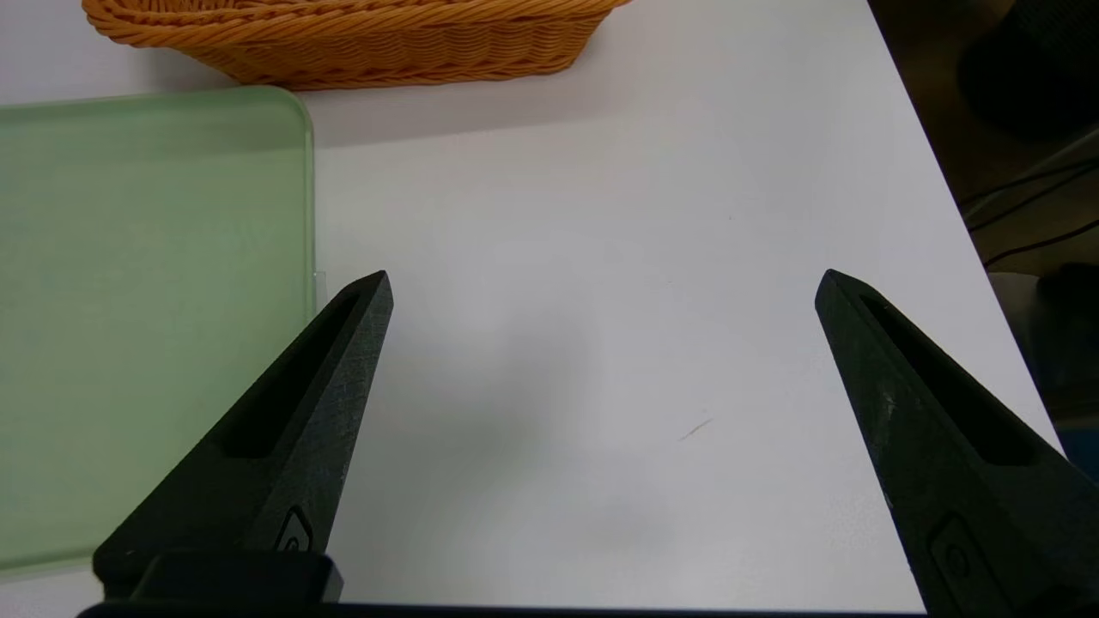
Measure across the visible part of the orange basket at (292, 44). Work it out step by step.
True size ≈ 24.1 cm
Edge pixels: (130, 45), (585, 45)
Apparent size = 585 - 130 = 455 px
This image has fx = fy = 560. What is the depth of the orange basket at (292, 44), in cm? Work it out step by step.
Depth = focal length × true size / apparent size = 560 × 24.1 / 455 = 29.7 cm
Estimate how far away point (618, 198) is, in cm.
34.8
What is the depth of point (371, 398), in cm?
29.9
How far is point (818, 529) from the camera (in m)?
0.286
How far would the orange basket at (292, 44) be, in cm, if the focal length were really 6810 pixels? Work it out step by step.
Depth = focal length × true size / apparent size = 6810 × 24.1 / 455 = 360.7 cm
